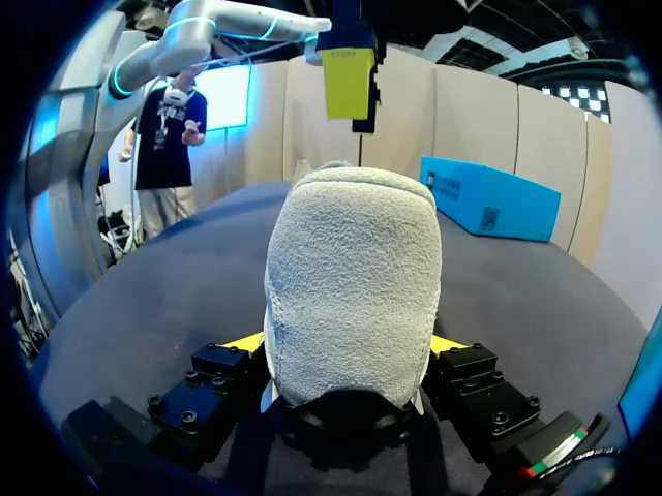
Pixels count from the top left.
camera to point (209, 196) distance pls
Report lengths in centimeters. Round it. Number only.
187
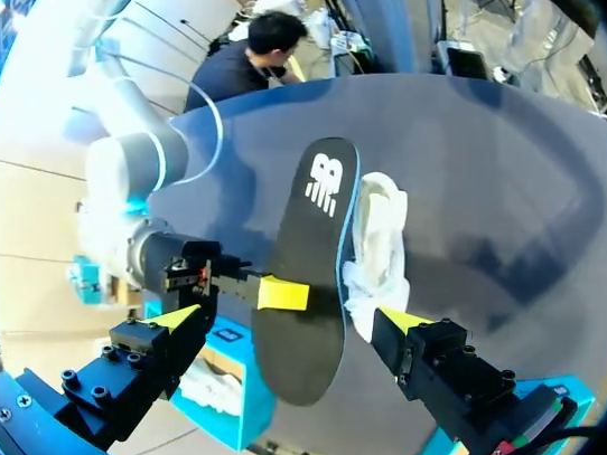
camera to point (308, 207) distance pls
Report lengths in centimeters. Round it. Number only.
21
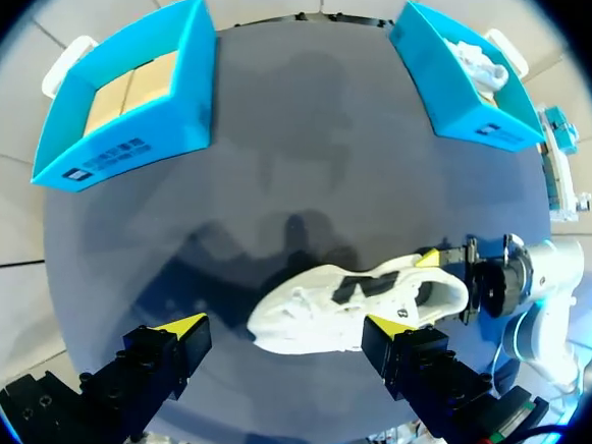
camera to point (296, 125) distance pls
Report lengths in centimeters. Round it. Number only.
32
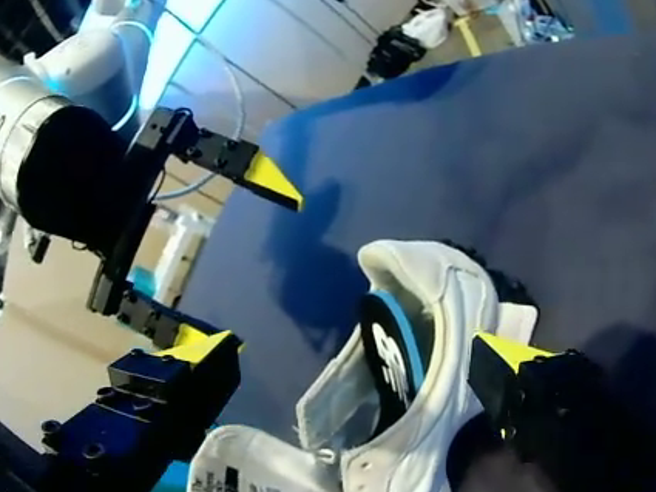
camera to point (206, 463) distance pls
Report lengths in centimeters. Round it. Number only.
14
